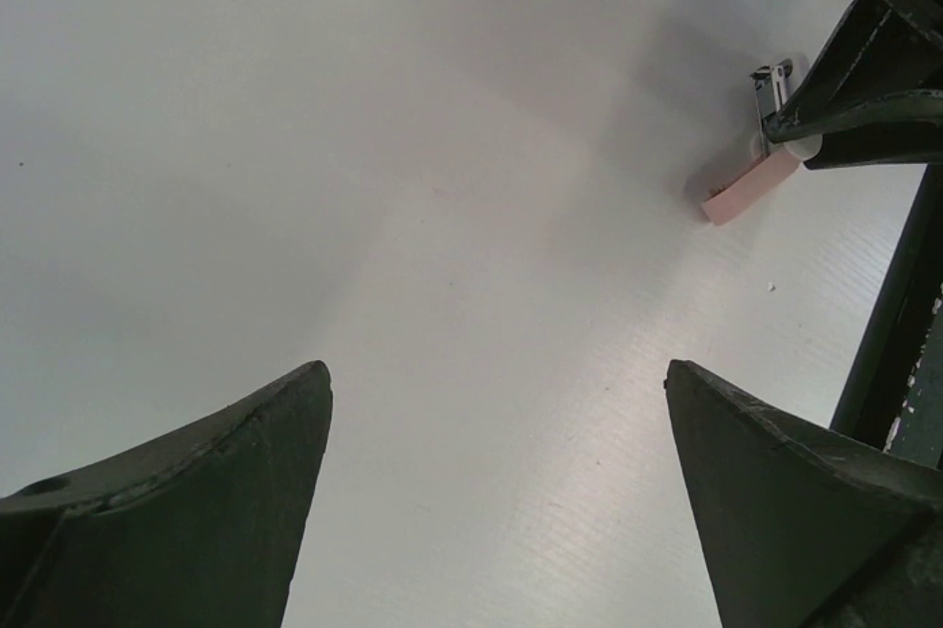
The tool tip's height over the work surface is 13.0 centimetres.
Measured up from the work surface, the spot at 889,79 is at 8.7 centimetres.
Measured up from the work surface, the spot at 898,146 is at 6.4 centimetres.
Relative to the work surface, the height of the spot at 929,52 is 10.5 centimetres.
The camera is 27.6 centimetres above the work surface.
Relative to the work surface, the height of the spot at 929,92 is 10.9 centimetres.
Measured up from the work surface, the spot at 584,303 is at 0.0 centimetres.
